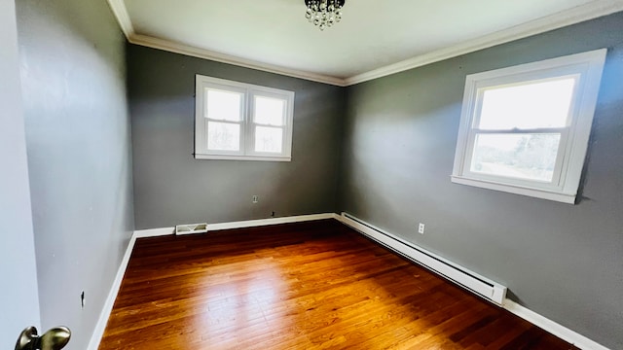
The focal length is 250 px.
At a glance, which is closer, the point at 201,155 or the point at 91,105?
the point at 91,105

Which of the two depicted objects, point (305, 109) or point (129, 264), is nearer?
point (129, 264)

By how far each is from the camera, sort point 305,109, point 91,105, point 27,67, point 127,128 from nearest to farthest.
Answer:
1. point 27,67
2. point 91,105
3. point 127,128
4. point 305,109

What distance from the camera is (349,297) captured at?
2.26 metres

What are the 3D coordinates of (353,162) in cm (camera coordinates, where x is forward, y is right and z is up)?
(419, 70, 20)

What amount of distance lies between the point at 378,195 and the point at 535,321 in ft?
6.70

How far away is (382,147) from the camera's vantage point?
11.9 ft

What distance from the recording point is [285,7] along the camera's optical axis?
6.75ft

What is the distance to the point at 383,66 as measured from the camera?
3.43 metres

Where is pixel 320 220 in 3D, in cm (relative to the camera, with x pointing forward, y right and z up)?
(444, 16, -79)

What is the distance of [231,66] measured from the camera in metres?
3.44

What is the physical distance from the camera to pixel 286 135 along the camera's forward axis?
3.96 metres

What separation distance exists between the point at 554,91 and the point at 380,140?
1898 millimetres

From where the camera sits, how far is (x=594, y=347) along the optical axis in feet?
5.88

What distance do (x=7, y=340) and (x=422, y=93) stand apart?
3.42m

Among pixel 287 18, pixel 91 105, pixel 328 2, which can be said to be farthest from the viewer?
pixel 287 18

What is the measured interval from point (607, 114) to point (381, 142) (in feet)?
7.11

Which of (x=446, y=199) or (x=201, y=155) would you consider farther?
(x=201, y=155)

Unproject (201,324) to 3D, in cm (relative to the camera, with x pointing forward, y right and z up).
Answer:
(183, -80, -108)

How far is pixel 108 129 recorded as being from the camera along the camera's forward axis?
1.94 m

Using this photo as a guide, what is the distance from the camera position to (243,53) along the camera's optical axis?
10.5 feet

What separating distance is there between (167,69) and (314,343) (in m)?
3.32

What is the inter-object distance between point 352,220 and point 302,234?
0.92m
